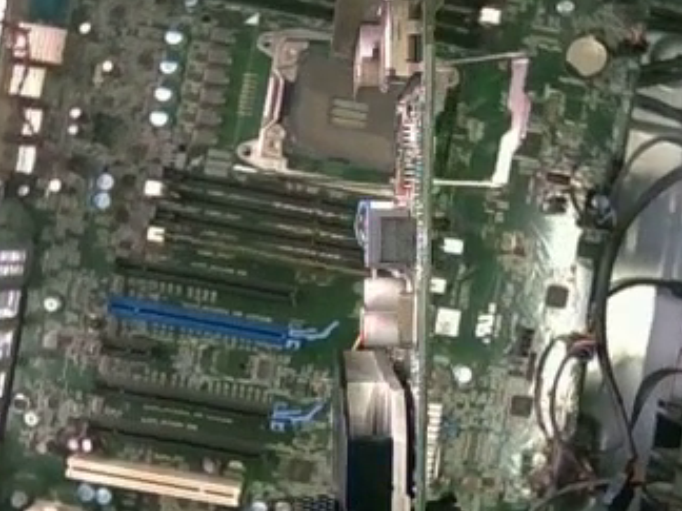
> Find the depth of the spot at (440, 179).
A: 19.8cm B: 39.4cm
B
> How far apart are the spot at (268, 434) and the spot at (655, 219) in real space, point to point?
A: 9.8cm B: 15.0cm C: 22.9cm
C
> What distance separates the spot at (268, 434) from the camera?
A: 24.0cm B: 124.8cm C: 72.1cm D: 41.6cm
D
